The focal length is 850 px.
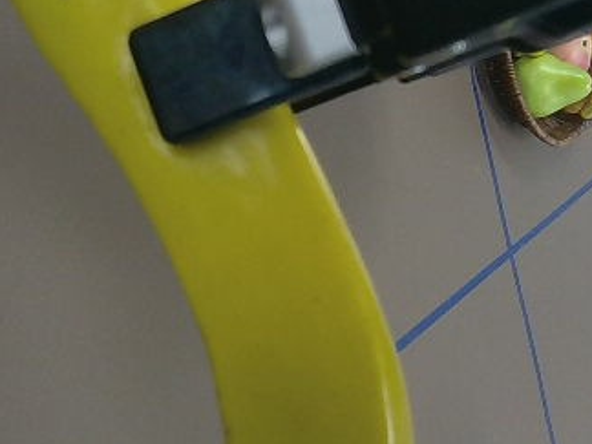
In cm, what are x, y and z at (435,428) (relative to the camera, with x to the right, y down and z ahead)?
(12.9, 19.1, 80.8)

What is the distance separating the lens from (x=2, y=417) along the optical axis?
1.478 feet

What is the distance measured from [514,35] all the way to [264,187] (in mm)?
51

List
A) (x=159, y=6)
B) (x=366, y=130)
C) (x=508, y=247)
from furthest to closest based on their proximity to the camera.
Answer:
(x=508, y=247) > (x=366, y=130) > (x=159, y=6)

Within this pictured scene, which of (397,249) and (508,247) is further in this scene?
(508,247)

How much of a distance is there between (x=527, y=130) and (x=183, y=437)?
2.138 ft

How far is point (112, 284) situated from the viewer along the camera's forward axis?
0.515 metres

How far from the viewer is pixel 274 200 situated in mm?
151

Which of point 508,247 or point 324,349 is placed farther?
point 508,247

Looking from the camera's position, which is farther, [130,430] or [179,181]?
[130,430]

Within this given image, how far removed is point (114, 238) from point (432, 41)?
0.425 m

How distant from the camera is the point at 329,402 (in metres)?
0.156

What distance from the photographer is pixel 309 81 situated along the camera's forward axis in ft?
0.438

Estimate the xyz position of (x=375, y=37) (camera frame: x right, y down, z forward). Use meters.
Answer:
(0.012, -0.027, 0.124)

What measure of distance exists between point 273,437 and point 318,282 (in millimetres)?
30

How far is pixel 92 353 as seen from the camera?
0.500 meters

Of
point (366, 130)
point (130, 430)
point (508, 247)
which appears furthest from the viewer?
point (508, 247)

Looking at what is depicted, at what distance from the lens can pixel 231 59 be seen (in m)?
0.137

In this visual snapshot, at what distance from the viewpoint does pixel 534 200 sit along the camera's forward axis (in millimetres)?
1040

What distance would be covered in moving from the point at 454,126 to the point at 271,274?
76.3 centimetres

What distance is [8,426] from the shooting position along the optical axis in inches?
17.80

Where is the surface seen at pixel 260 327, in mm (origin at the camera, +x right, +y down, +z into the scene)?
(-7, 19, 155)

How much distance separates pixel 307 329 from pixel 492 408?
79.3cm
